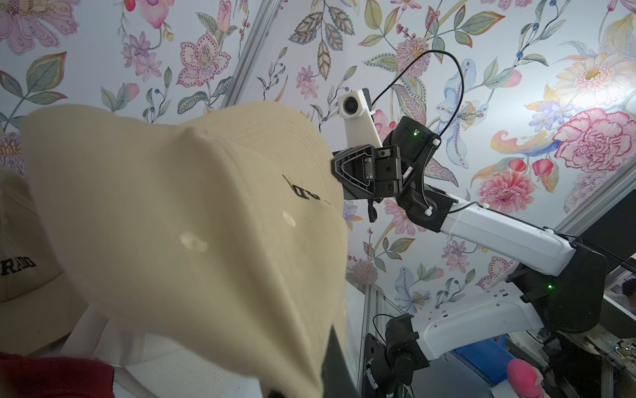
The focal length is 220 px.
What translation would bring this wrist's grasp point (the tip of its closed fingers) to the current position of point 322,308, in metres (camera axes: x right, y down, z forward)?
(0.003, -0.011, -0.013)

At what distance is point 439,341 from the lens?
1.339 feet

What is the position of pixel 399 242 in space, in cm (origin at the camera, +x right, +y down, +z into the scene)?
(28.3, 15.1, 74.2)

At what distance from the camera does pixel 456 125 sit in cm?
63.5

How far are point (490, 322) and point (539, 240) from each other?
152 millimetres

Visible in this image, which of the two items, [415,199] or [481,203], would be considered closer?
[415,199]

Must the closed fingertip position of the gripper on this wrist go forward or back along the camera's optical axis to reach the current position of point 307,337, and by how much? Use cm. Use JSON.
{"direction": "back", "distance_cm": 2.2}

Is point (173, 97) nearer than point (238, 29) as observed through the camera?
Yes

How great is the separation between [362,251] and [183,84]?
0.73 meters

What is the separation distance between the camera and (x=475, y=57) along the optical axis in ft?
1.94

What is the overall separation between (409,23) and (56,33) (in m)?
0.76

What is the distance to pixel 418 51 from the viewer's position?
2.050ft

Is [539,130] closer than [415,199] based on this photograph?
No

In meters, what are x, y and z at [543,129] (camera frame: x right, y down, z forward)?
(0.600, -0.158, 0.584)

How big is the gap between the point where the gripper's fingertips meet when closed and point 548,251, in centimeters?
42.0

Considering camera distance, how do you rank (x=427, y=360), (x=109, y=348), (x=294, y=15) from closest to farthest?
1. (x=109, y=348)
2. (x=427, y=360)
3. (x=294, y=15)

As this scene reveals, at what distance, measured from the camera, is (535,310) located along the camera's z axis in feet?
1.15

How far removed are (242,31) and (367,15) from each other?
37.5 cm

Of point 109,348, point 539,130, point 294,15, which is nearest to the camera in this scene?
point 109,348

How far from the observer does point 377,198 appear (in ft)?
0.98

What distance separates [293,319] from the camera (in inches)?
2.87

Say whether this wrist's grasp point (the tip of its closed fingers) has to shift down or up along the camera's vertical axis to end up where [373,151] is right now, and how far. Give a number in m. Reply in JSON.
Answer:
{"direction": "up", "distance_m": 0.103}

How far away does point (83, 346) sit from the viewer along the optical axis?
272 millimetres

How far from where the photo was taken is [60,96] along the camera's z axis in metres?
0.42

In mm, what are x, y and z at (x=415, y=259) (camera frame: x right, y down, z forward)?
(333, 203, 741)

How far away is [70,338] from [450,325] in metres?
0.56

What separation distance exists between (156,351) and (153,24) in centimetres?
58.4
